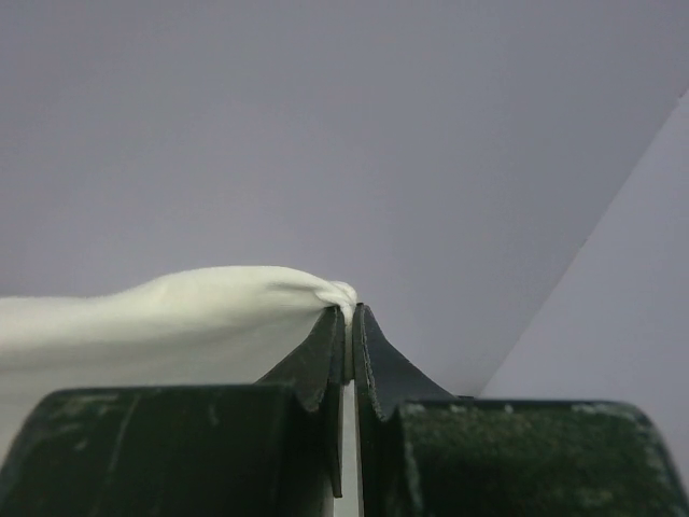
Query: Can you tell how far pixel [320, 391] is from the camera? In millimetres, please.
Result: Its depth is about 76 millimetres.
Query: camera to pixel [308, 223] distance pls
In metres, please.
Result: 0.468 metres from the camera.
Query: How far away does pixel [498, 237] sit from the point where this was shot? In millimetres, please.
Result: The depth is 459 millimetres.
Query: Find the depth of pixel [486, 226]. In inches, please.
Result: Its depth is about 17.7 inches.
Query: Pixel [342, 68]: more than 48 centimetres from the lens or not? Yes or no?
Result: no
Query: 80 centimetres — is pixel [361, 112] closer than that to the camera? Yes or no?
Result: yes
